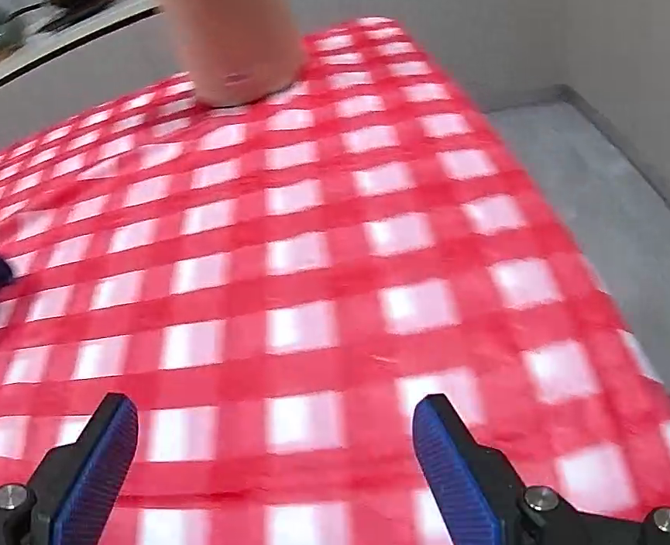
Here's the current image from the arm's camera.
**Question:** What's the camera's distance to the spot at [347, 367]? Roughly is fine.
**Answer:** 23 centimeters

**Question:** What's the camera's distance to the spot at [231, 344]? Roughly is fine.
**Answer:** 26 centimeters

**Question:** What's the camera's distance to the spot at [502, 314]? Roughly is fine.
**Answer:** 24 centimeters

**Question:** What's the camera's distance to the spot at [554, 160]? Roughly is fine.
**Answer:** 164 centimeters

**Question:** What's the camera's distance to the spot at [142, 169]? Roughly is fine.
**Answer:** 41 centimeters

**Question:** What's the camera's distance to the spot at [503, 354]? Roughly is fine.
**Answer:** 22 centimeters

